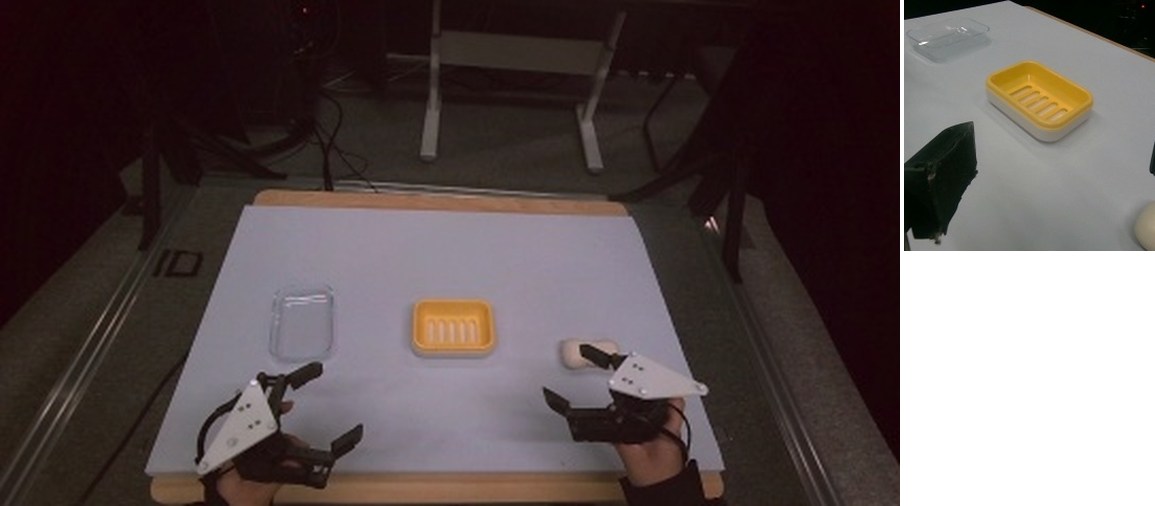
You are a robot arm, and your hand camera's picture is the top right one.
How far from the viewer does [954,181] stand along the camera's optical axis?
0.075 metres

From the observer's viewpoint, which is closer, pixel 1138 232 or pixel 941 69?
pixel 1138 232

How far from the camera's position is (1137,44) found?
1787 mm

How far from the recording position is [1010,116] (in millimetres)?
293

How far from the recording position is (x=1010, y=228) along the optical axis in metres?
0.202

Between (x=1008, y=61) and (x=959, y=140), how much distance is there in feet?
1.176

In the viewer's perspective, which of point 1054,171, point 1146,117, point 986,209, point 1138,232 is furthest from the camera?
point 1146,117

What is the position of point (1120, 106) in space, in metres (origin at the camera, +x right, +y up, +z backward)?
(0.137, 0.029, -0.337)

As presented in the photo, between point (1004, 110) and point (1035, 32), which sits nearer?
point (1004, 110)

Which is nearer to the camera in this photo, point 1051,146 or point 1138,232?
point 1138,232

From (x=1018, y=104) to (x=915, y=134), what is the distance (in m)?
0.127

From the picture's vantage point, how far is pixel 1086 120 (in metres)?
0.309

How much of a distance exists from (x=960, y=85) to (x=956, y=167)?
0.979 ft

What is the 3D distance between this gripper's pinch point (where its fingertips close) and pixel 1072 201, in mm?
133

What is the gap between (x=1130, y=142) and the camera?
0.283 meters

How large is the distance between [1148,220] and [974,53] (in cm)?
37.9

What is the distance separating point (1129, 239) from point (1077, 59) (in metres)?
0.326

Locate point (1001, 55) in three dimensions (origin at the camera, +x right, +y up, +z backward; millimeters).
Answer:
(-51, 130, -429)

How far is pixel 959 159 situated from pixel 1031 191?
0.163 m

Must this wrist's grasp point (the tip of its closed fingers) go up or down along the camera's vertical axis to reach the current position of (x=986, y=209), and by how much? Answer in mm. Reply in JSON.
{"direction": "down", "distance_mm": 72}

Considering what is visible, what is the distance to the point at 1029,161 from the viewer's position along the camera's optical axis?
0.255 m

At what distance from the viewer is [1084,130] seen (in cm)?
29.5

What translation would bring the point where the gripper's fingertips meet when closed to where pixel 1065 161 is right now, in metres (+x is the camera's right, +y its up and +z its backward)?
(0.027, -0.035, -0.146)

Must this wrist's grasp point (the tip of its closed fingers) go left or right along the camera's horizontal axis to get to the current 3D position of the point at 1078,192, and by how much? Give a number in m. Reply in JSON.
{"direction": "right", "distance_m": 0.036}

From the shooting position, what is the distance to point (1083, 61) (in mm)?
432

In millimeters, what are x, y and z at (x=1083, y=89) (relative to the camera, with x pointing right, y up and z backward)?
(71, 48, -297)

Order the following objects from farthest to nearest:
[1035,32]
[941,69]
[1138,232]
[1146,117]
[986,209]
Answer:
[1035,32] > [941,69] > [1146,117] > [986,209] > [1138,232]
